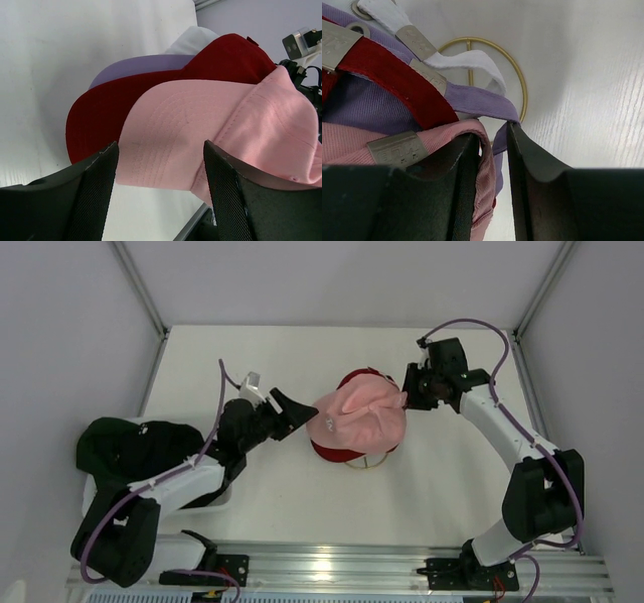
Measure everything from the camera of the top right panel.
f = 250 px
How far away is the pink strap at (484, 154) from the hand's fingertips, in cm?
2.3 centimetres

